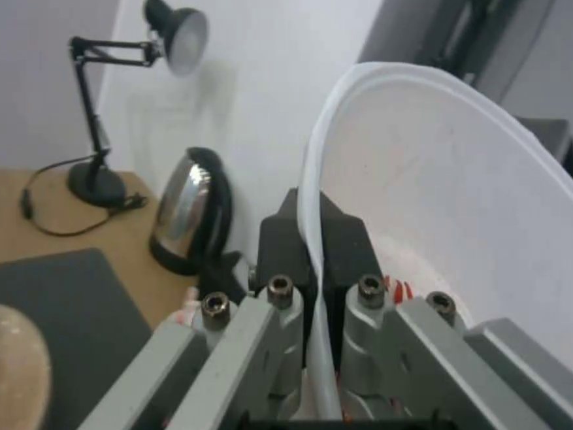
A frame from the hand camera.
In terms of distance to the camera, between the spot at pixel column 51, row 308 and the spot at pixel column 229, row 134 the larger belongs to the spot at pixel column 229, row 134.
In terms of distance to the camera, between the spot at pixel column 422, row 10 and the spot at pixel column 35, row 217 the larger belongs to the spot at pixel column 422, row 10.
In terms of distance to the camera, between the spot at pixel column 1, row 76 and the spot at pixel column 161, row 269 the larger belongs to the spot at pixel column 1, row 76.
